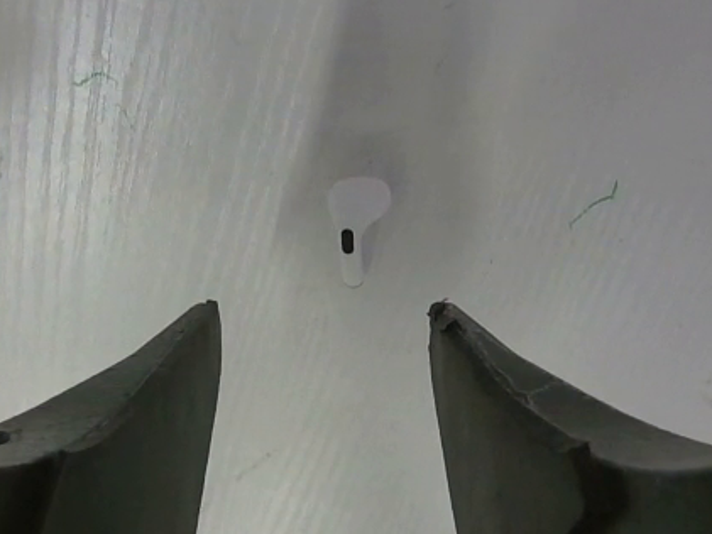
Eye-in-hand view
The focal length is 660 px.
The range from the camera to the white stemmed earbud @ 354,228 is 17.7 centimetres.
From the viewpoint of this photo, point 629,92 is 17.0 centimetres away.
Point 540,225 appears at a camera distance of 18.5 centimetres.
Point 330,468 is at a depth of 22.2 centimetres.
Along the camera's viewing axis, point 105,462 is 7.2 centimetres out.
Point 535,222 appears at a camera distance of 18.5 centimetres.
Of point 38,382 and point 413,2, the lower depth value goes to point 413,2.
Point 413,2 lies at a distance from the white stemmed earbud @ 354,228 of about 5.9 centimetres.
